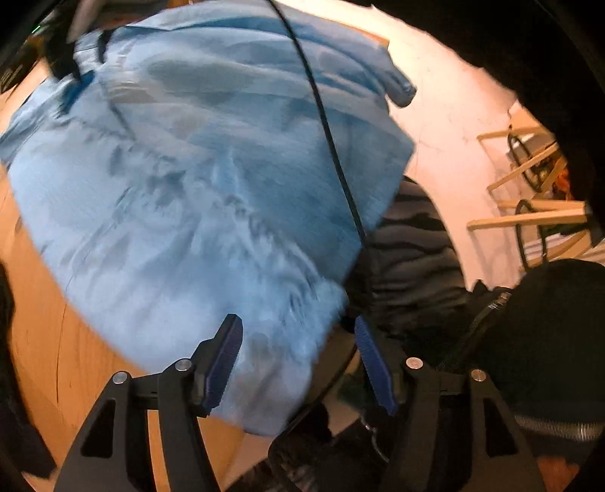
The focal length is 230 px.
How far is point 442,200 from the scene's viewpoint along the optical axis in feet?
2.56

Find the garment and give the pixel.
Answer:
[182, 197]

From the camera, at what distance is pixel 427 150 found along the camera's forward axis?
82.8 cm

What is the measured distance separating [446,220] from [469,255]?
0.18 meters

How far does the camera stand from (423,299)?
0.21 meters

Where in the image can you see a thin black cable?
(321, 114)

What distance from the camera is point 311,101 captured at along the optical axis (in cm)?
15.0

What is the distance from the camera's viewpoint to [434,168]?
81.2 centimetres

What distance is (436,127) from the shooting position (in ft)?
2.88

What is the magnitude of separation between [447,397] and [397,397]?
0.068 ft

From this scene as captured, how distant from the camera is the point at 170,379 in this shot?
6.1cm

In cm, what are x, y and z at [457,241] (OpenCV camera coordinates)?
(62.2, -5.5, 75.1)

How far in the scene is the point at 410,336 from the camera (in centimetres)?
21.0

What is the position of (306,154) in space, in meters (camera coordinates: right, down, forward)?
(0.005, -0.070, 0.150)

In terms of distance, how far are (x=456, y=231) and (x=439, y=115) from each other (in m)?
0.69

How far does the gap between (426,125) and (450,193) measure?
1.248 feet
